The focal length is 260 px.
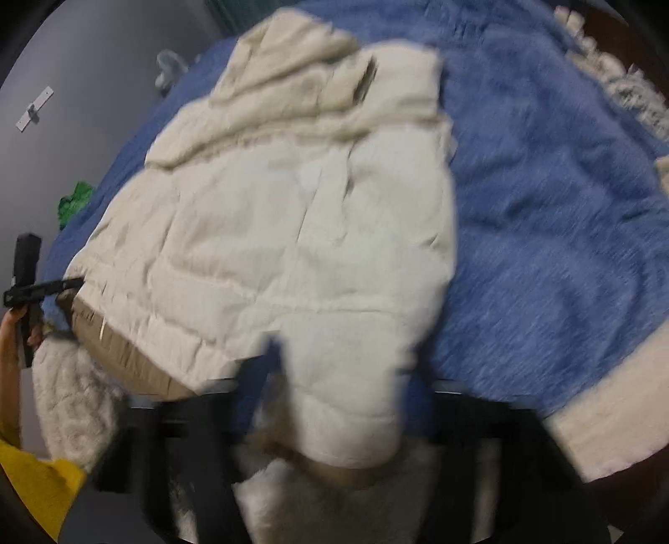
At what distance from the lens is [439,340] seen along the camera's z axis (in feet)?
0.392

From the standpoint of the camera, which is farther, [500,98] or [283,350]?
[500,98]

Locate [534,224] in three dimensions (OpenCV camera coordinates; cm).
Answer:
(18.0, -4.6, 17.9)

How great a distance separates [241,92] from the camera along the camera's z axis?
32.8 centimetres

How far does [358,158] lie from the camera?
0.591 ft

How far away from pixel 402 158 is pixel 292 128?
18.8 cm

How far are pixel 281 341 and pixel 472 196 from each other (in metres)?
0.188

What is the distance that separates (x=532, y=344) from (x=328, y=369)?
0.110 metres

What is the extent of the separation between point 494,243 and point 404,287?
0.299ft

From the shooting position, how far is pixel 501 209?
179 millimetres

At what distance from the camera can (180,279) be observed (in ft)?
0.508

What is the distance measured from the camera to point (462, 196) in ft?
0.639

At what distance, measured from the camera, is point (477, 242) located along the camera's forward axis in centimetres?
15.4

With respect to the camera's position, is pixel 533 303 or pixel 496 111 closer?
pixel 533 303

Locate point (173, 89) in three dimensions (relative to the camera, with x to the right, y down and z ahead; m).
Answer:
(-0.675, -0.770, 0.704)

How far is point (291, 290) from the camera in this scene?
13.6cm

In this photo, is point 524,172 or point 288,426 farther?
point 524,172
